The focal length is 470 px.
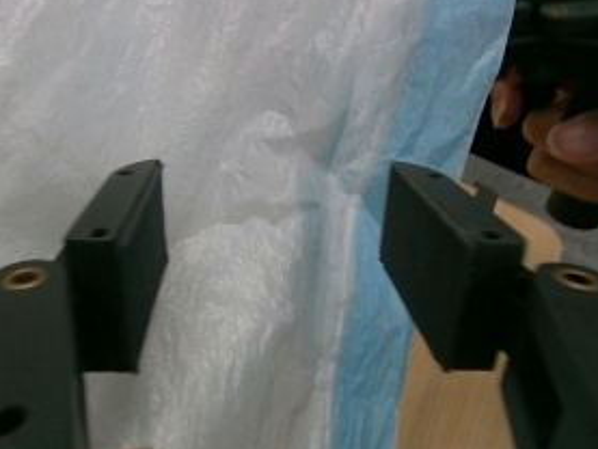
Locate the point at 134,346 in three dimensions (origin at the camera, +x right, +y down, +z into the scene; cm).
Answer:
(-3.0, 2.2, 8.3)

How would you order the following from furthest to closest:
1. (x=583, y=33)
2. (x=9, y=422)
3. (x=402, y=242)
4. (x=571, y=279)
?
(x=583, y=33)
(x=402, y=242)
(x=571, y=279)
(x=9, y=422)

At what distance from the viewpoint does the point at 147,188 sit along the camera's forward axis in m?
0.095

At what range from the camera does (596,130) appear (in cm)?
16.3

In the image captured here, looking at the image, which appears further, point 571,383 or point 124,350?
point 124,350

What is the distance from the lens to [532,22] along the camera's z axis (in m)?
0.150

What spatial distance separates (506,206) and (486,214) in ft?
1.365

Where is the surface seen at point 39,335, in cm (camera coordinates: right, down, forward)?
(-3.4, 1.5, 5.8)

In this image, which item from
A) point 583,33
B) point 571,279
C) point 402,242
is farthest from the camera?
point 583,33

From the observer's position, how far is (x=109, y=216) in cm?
8.1

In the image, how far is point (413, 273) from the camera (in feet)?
0.322

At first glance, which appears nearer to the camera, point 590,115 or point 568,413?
point 568,413

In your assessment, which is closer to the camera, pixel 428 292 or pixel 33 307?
pixel 33 307

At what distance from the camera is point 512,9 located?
14.0 centimetres

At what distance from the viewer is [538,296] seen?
71 millimetres

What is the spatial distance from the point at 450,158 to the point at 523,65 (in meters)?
0.036

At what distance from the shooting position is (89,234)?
76 mm

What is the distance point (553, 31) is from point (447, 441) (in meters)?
0.251

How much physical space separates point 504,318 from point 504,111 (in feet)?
0.481

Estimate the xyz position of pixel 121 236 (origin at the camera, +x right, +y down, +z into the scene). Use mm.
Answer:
(-30, 2, 77)

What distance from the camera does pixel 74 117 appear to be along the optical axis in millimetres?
168

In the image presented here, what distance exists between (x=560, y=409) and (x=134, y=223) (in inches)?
2.78

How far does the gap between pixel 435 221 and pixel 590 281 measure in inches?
1.00
